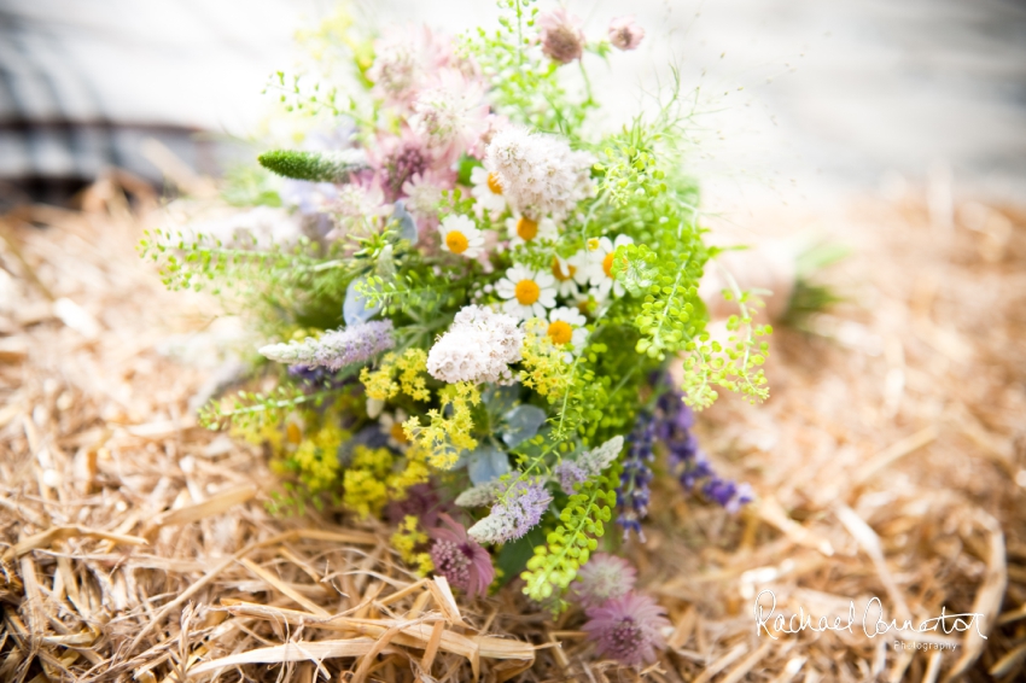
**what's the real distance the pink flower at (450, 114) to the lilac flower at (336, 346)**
The distance is about 100 millimetres.

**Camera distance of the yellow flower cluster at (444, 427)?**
244 millimetres or so.

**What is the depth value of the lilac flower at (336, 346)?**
245 millimetres.

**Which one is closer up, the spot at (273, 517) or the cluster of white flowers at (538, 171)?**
It looks like the cluster of white flowers at (538, 171) is nearer.

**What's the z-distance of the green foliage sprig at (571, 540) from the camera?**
The camera is 230 millimetres from the green foliage sprig at (571, 540).

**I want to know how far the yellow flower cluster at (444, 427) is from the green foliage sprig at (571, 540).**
Roughly 59 millimetres in a straight line.

